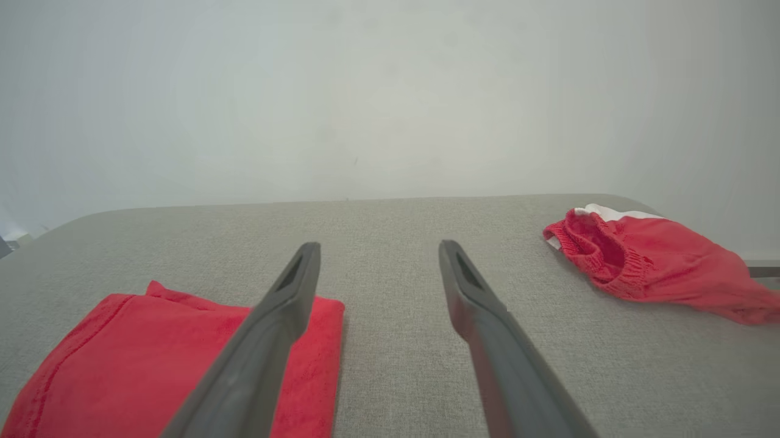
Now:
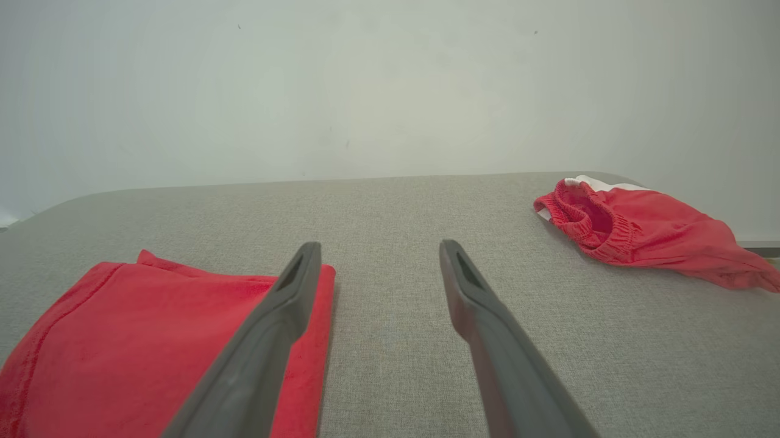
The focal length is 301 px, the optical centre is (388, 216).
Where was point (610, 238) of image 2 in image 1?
[623, 274]
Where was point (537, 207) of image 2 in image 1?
[547, 235]
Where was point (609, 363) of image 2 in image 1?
[623, 407]
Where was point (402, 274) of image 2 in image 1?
[411, 307]
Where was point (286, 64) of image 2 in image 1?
[295, 87]
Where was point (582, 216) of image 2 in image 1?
[593, 249]
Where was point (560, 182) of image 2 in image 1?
[570, 212]
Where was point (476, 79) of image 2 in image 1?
[483, 102]
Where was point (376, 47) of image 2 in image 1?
[385, 71]
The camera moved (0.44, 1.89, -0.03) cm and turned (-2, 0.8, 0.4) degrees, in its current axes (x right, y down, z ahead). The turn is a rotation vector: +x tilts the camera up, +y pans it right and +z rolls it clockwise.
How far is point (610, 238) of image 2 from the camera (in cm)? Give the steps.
Match in image 1: (623, 274)
Lens distortion: small
Without the rotation = (623, 274) rotated by (2, -0.8, -0.4) degrees = (615, 261)
Parallax in y = 261 - 238 = 23 px
Pixels from centre = 261 - 216 = 45 px
Depth = (focal length * move down - pixels from centre * move ahead) / parallax = (301 * 1.89 - 45 * (-0.03)) / 23 = (568.89 - (-1.35)) / 23 = 570.24 / 23 = 24.8 cm
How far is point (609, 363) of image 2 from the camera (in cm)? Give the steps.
Match in image 1: (623, 407)
Lens distortion: too large to triangulate
Depth by eye: about 19.2 cm
